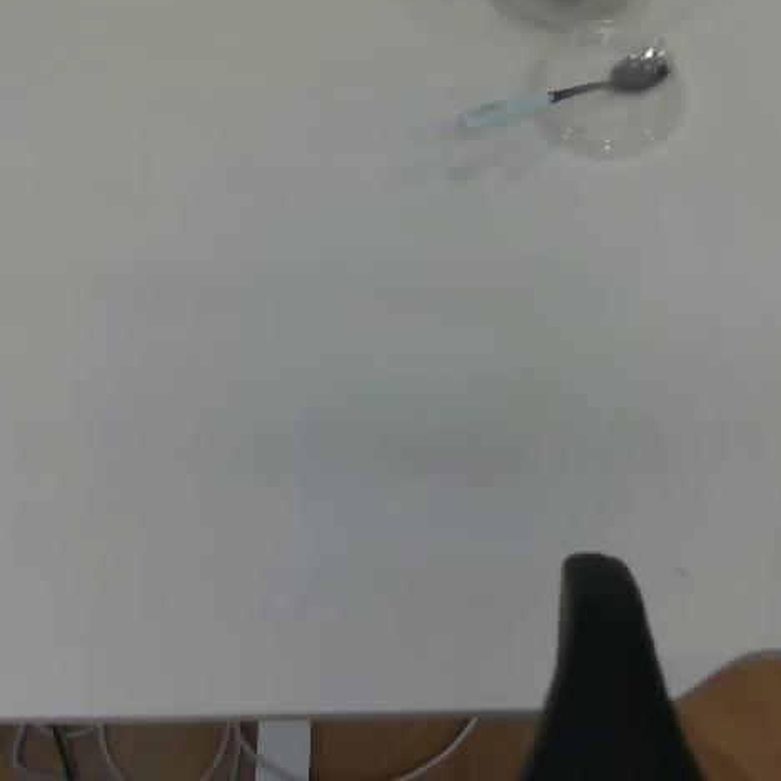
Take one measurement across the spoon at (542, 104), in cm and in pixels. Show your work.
Real span ~ 12.4 cm
Edges: (466, 130), (667, 63)
Span in the image = sqrt((667 - 466)**2 + (130 - 63)**2) = 212 px
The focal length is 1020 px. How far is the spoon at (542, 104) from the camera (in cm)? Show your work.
Depth = focal length * real span / span in the image = 1020 * 12.4 / 212 = 59.7 cm
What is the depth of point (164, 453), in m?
0.497
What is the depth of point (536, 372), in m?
0.513
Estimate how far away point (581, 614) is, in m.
0.107
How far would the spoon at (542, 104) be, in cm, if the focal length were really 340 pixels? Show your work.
Depth = focal length * real span / span in the image = 340 * 12.4 / 212 = 19.9 cm
